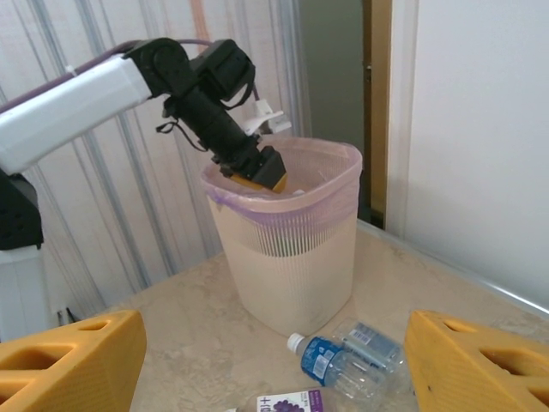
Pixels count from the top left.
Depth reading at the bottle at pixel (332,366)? around 19.8 inches
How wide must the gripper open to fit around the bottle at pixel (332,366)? around 2.3 inches
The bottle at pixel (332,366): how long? around 6.4 inches
